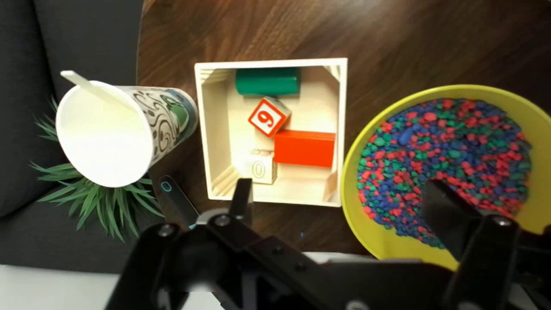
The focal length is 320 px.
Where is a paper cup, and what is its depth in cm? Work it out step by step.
Pixel: (117, 134)
Endpoints: (120, 186), (130, 86)
Apparent span = √((130 − 120)² + (186 − 86)²) = 100 px
Real span ≈ 8.5 cm
Distance from the camera = focal length × real span ÷ apparent span = 320 × 8.5 ÷ 100 = 27.2 cm
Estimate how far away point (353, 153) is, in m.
0.269
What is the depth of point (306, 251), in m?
0.386
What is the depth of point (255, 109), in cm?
30.8
